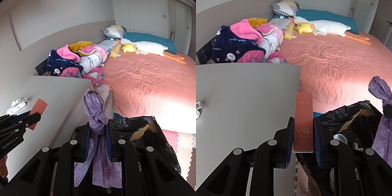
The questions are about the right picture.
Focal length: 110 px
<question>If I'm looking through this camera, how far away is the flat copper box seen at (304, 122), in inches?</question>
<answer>4.3 in</answer>
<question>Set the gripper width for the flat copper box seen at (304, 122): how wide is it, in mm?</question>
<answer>18 mm</answer>
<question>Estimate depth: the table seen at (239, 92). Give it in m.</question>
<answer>0.252 m</answer>
